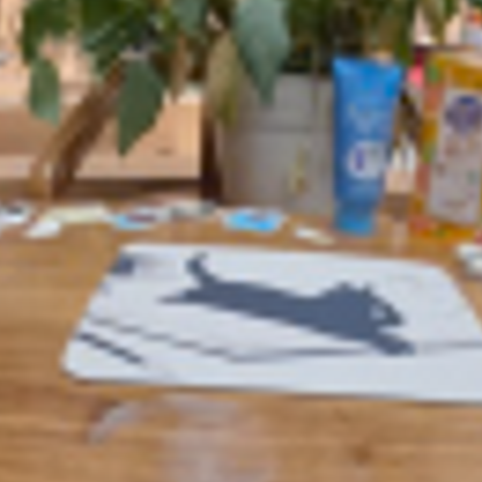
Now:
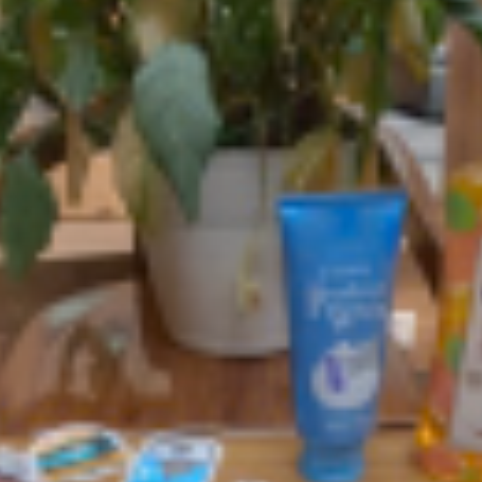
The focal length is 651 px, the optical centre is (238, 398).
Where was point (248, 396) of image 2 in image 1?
hidden
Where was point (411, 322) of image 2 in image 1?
hidden
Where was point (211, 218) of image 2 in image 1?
[275, 122]
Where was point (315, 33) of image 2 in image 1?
out of view
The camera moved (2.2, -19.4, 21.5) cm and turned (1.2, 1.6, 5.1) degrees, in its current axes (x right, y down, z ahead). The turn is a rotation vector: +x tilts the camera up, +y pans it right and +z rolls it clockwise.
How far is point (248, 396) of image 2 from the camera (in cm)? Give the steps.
Match in image 1: hidden, so can't triangulate
Depth ≈ 75.7 cm
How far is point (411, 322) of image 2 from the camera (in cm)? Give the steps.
Match in image 1: hidden, so can't triangulate
Depth ≈ 75.0 cm
